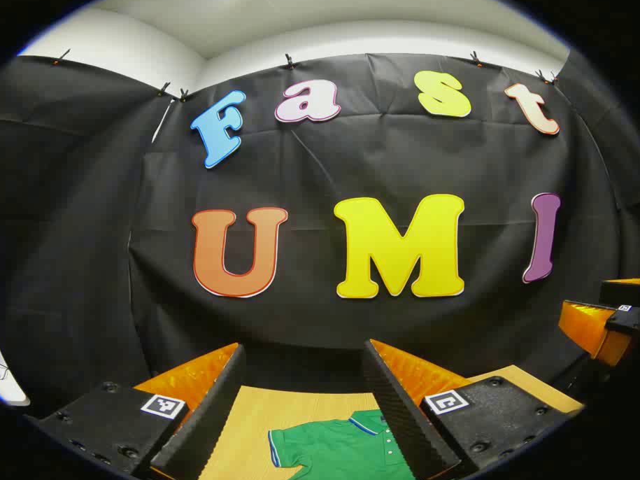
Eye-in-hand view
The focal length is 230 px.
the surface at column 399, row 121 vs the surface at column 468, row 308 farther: The surface at column 399, row 121.
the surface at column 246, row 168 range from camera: 63.6 centimeters.
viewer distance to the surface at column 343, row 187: 56.2 centimeters.
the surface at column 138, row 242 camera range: 57.1 centimeters.
